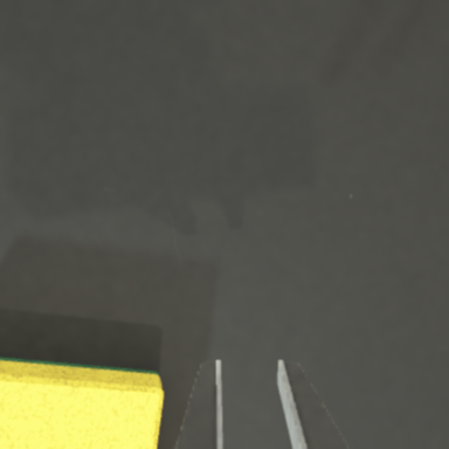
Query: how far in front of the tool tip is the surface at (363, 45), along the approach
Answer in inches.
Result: It's 6.7 inches.
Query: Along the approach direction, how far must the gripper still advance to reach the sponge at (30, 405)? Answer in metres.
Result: 0.019 metres or so.
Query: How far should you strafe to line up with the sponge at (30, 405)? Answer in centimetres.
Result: 8.4 centimetres left or so.
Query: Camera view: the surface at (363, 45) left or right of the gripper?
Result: I'm going with right.
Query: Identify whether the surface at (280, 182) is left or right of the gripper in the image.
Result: Right, as far as I can tell.
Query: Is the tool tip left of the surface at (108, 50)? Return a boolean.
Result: False
